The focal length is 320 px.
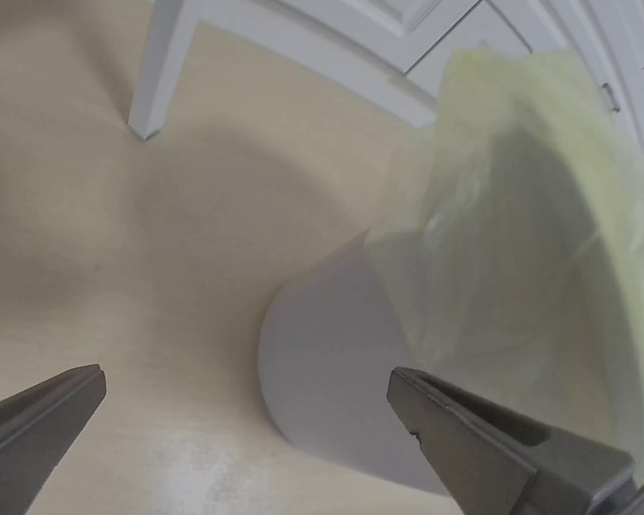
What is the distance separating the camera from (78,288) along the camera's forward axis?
0.184 m

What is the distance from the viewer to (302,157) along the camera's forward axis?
1.247ft

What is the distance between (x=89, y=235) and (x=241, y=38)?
0.389 meters

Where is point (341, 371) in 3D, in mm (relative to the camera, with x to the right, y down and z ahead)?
(12, 63, 174)

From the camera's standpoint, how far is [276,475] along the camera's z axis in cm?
23.3

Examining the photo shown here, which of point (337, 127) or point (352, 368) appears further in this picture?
point (337, 127)

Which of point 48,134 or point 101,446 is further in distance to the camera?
point 48,134

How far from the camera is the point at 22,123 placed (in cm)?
18.0

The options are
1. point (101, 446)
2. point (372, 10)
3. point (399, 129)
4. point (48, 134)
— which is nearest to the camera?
point (101, 446)

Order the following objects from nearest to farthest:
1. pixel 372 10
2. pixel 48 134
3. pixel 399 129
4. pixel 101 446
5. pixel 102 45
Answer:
pixel 101 446, pixel 48 134, pixel 102 45, pixel 372 10, pixel 399 129

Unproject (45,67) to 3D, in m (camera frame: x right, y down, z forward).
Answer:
(-0.275, -0.192, 0.203)

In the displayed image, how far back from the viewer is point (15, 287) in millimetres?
155

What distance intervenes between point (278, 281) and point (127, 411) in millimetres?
170

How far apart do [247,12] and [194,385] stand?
47.8 cm

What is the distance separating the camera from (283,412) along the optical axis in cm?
22.8

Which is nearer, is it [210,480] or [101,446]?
[101,446]

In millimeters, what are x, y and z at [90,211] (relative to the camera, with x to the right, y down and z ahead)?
(-183, -34, 205)

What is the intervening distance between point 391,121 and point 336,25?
0.714 feet

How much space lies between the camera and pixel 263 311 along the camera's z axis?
10.88 inches

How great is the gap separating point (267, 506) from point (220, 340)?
14.3 centimetres

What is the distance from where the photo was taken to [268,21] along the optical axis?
1.263 feet

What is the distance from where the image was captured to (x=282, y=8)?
1.199 feet

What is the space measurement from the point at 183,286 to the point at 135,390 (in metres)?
0.090
